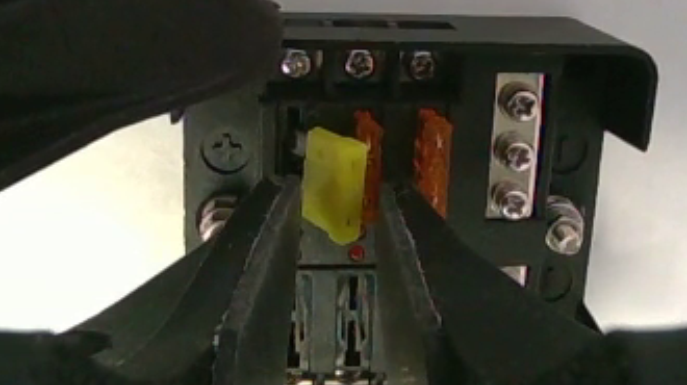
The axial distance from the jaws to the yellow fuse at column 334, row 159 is 0.6 cm.
